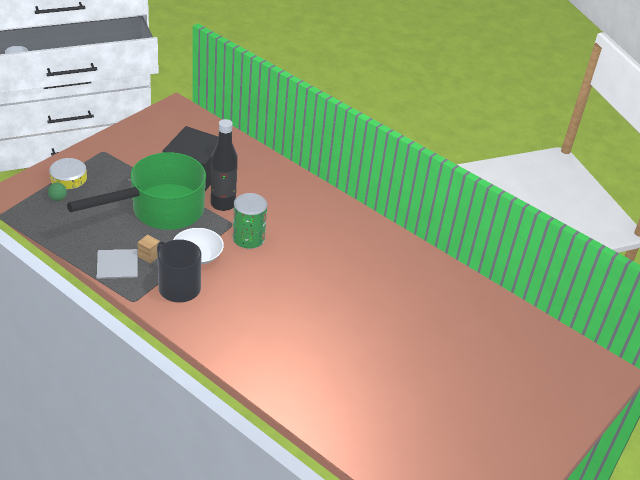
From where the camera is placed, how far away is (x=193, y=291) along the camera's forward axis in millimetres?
2073

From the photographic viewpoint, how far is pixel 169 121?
2.560 m

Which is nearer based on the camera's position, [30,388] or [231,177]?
[30,388]

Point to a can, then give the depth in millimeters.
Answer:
(249, 220), 2160 millimeters

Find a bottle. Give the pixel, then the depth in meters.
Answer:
[224,169], 2.231 meters

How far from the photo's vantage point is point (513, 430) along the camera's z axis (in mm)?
1904

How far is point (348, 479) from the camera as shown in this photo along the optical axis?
179.5 cm

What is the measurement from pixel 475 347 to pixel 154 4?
8.973 feet

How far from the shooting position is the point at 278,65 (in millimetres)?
3978

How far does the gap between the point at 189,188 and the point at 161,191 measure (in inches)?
2.65

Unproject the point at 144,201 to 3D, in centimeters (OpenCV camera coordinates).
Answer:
(-39.5, -8.7, 220.3)

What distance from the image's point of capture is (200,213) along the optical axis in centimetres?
227.7

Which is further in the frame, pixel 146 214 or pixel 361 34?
pixel 361 34

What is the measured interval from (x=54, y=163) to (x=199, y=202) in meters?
0.377

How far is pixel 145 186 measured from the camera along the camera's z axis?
2329mm

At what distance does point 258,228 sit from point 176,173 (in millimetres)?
289

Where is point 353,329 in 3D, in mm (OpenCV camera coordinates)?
(71, 189, 2066)

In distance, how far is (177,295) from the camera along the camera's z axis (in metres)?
2.061

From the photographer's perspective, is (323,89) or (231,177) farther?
(323,89)
